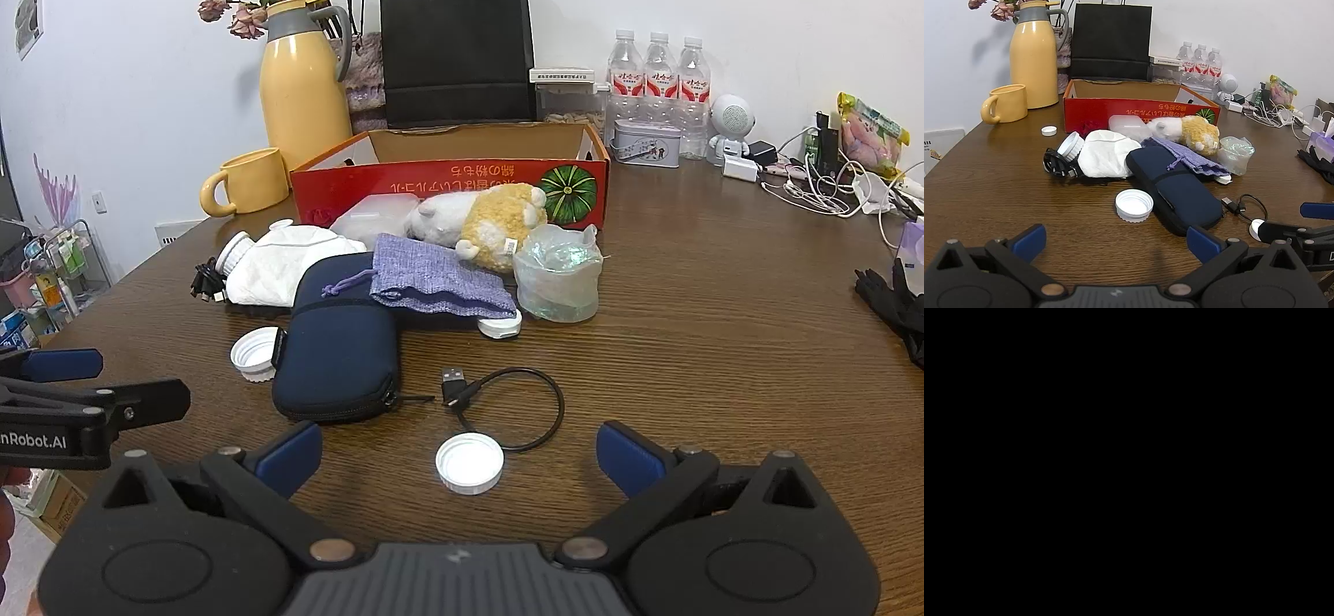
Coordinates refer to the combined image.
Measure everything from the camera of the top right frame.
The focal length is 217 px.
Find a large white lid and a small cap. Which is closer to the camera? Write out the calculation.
Large white lid: at (1134, 206), depth ≈ 22.9 cm
Small cap: at (1049, 131), depth ≈ 39.8 cm
Compare the depths: 22.9 < 39.8
Closer to the camera: large white lid
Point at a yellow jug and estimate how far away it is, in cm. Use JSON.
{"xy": [1034, 61], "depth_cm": 47.5}
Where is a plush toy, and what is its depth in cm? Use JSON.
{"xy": [1192, 134], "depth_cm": 33.1}
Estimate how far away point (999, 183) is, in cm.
26.8
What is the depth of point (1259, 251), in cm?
8.0
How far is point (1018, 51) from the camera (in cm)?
45.1
